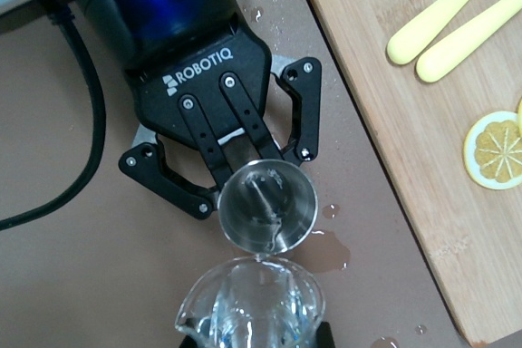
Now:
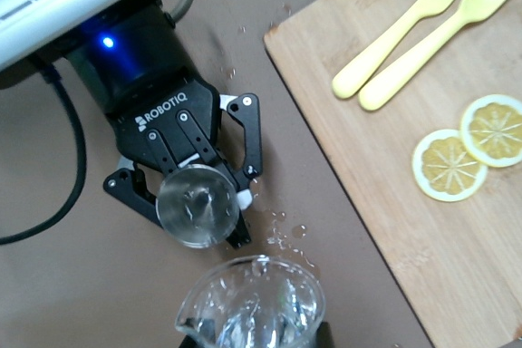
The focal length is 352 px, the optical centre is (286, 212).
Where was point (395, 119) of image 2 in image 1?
[451, 94]
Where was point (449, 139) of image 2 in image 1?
[506, 122]
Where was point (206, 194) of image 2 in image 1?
moved
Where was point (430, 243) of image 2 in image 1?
[471, 230]
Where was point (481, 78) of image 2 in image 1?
out of view
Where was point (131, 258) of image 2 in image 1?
[129, 236]
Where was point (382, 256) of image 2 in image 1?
[420, 241]
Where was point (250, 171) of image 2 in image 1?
moved
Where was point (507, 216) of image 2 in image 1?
out of view
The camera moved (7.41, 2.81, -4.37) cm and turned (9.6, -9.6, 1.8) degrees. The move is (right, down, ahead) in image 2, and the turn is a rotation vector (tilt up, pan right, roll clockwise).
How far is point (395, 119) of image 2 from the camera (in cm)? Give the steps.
Same point in image 1: (451, 94)
Lens distortion: small
Without the rotation = (451, 94) rotated by (-9.6, 9.6, -1.8) degrees = (517, 142)
Shift in x = 517 − 395 = 122 px
Pixels from centre = 517 − 286 = 231 px
Depth = (focal length × move right − pixels from centre × move ahead) ÷ shift = (352 × 7.41 − 231 × (-4.37)) ÷ 122 = (2608.32 − (-1009.47)) ÷ 122 = 3617.79 ÷ 122 = 29.7 cm
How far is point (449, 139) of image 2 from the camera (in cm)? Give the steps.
Same point in image 1: (506, 122)
Lens distortion: small
Without the rotation = (506, 122) rotated by (-9.6, 9.6, -1.8) degrees = (587, 167)
Shift in x = 587 − 449 = 138 px
Pixels from centre = 587 − 286 = 301 px
Depth = (focal length × move right − pixels from centre × move ahead) ÷ shift = (352 × 7.41 − 301 × (-4.37)) ÷ 138 = (2608.32 − (-1315.37)) ÷ 138 = 3923.69 ÷ 138 = 28.4 cm
